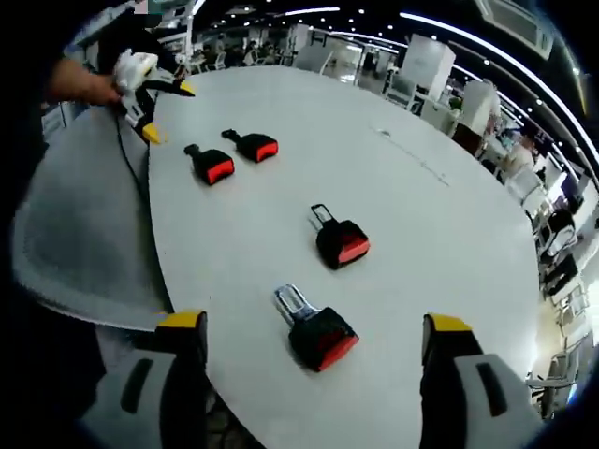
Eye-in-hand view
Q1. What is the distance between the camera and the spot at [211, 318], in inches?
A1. The depth is 7.2in.

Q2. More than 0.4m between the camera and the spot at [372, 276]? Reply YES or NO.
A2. NO

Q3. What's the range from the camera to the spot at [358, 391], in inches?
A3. Approximately 5.5in.

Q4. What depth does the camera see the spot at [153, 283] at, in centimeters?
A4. Close to 20.4cm.

